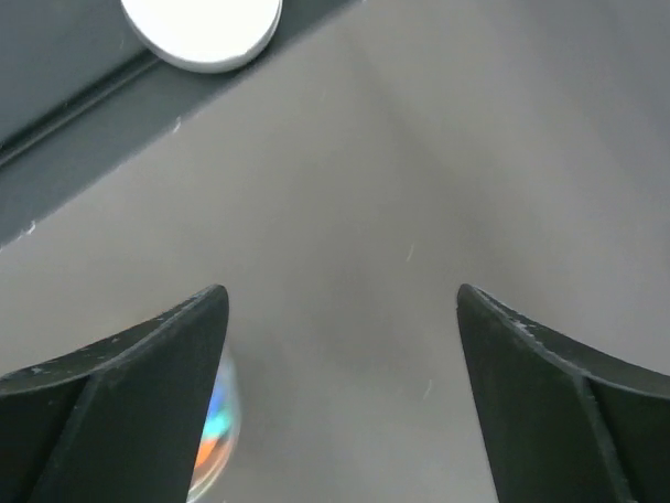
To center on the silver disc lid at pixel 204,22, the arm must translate left.
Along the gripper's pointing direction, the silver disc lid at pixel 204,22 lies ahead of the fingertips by 15.7 cm.
